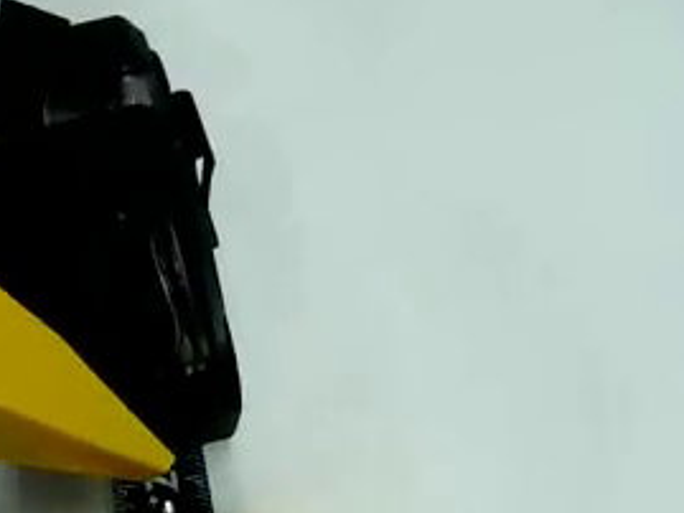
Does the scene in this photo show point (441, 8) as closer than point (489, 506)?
No

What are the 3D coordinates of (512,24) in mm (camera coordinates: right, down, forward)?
(92, -113, 244)

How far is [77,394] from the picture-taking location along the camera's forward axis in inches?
2.85

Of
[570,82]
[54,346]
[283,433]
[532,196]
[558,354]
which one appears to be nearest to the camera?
[54,346]

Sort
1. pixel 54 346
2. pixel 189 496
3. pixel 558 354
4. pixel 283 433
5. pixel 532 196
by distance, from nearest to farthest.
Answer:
pixel 54 346 → pixel 189 496 → pixel 283 433 → pixel 558 354 → pixel 532 196

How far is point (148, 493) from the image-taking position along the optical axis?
106 mm

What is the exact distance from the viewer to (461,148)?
0.193 meters

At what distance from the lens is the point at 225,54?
8.29 inches

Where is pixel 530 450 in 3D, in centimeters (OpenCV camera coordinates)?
(5.6, 5.2, 13.8)

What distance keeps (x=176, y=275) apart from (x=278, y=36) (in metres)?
0.162

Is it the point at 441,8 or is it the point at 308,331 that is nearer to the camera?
the point at 308,331

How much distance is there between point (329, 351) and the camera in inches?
5.78

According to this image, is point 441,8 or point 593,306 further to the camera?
point 441,8

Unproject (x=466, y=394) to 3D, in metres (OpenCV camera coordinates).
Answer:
(0.036, 0.037, 0.145)

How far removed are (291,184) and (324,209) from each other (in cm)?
1.5

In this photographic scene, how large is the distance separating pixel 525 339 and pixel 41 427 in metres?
0.133

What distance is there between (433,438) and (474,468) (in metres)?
0.014

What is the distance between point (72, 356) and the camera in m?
0.074

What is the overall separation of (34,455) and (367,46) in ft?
0.662

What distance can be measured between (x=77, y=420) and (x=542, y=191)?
0.169 metres

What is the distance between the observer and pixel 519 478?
134 mm

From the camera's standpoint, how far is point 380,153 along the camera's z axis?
187mm

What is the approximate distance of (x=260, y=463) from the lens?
129 millimetres
